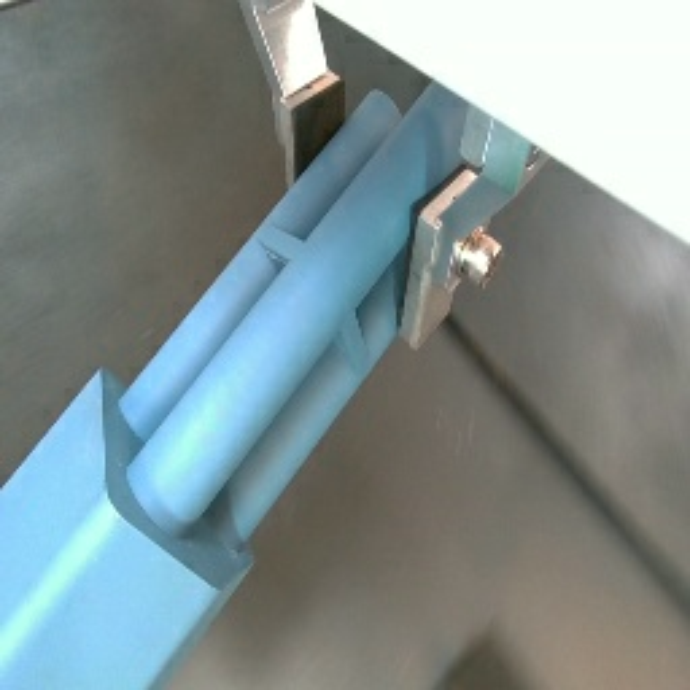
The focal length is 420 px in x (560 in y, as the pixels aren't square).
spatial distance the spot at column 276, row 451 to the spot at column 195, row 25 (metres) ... 0.248
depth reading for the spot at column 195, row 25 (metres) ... 0.279
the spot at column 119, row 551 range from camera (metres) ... 0.093
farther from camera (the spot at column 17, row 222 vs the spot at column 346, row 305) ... spot at column 17, row 222
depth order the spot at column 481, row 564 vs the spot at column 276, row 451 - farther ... spot at column 481, row 564
